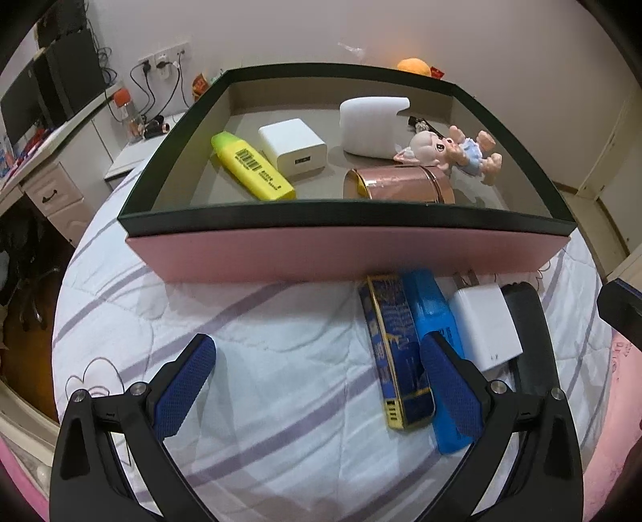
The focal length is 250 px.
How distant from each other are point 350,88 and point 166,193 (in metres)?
0.234

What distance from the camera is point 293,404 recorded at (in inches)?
4.08

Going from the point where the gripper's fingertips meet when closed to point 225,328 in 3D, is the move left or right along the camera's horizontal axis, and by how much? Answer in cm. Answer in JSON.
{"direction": "left", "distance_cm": 4.7}

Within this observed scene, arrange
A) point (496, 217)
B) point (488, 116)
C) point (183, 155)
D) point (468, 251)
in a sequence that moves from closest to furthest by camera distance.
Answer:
1. point (496, 217)
2. point (468, 251)
3. point (183, 155)
4. point (488, 116)

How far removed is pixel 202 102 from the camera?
0.543 feet

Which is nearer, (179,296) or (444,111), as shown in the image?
(179,296)

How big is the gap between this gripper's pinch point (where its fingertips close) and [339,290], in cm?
2.5

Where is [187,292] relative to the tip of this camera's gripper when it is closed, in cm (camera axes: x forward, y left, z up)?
(0.2, 7.5, 1.8)

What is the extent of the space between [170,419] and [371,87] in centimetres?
33.3

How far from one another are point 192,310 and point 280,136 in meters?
0.140

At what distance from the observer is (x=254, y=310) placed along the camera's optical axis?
128 mm

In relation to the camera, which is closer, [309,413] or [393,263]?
[309,413]

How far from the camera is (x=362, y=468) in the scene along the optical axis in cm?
8.6

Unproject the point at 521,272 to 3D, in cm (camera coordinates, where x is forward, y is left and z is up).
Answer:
(14.1, -15.8, -0.6)

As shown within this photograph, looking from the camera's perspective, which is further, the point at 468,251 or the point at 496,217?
the point at 468,251

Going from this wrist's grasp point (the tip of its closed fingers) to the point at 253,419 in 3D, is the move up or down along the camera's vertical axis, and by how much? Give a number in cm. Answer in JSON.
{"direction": "down", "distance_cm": 3.9}

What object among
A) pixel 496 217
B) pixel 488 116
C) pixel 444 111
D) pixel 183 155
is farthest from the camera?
pixel 444 111

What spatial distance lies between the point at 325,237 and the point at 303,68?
0.236m

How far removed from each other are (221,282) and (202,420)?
7.8cm

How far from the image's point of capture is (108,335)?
112 mm

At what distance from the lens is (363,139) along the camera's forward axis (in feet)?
0.569

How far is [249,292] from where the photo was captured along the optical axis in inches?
5.25

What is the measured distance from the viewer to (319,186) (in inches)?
6.85

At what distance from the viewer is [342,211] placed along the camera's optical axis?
9.5 cm

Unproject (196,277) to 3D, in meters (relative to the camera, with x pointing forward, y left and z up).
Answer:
(0.131, 0.068, -0.007)

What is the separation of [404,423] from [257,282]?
10.6 cm

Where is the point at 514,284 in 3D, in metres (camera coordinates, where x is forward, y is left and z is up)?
(0.129, -0.137, -0.014)
